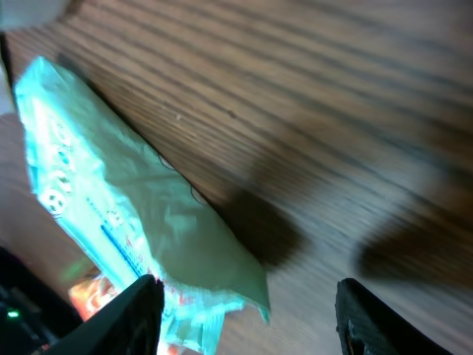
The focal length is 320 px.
How far should the end effector advance along its axis to be level with the pack @ (131, 207)? (in millimetres)
Still 19 millimetres.
In the wrist camera image, what side-to-side and up-down translation aligns the tool tip with the pack @ (131, 207)? (in millimetres)
The move is 41 millimetres to the left and 18 millimetres up.
